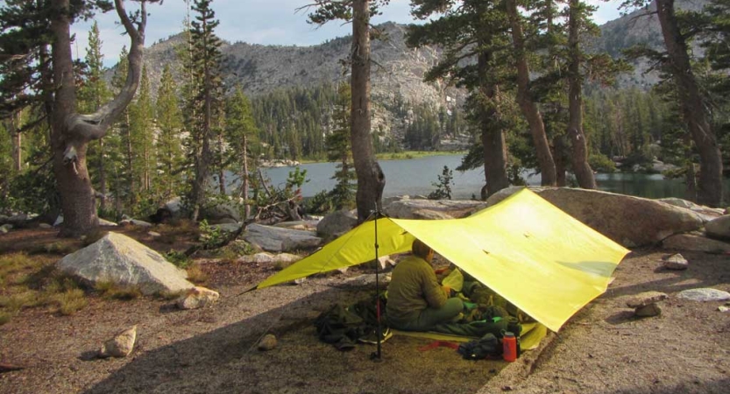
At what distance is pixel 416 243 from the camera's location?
5.88 meters

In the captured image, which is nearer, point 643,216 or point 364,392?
point 364,392

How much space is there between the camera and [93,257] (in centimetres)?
857

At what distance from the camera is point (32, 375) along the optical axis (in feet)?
17.1

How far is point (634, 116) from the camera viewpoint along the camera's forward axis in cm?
7362

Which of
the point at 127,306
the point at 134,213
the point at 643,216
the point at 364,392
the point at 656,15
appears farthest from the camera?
the point at 134,213

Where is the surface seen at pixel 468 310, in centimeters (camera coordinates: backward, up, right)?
(-619, -142, 129)

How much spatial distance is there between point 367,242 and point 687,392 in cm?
412

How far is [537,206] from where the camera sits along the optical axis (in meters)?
8.84

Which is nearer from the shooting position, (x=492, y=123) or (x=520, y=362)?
(x=520, y=362)

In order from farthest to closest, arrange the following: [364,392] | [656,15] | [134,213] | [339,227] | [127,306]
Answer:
1. [134,213]
2. [656,15]
3. [339,227]
4. [127,306]
5. [364,392]

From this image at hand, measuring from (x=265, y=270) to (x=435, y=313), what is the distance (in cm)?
507

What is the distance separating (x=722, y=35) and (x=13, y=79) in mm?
21801

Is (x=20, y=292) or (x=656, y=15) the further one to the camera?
(x=656, y=15)

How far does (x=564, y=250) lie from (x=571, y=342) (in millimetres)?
2001

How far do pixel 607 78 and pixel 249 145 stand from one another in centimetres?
2836

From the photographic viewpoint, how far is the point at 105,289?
8.05 m

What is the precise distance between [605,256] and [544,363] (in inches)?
135

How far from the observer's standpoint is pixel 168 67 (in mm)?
54344

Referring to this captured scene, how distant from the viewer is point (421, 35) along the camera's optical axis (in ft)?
55.9

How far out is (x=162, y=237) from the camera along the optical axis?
41.8 feet

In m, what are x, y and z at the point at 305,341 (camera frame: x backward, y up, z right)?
(-6.02, -1.75, -0.72)

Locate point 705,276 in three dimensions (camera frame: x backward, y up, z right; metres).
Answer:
(-8.05, -1.29, 5.53)
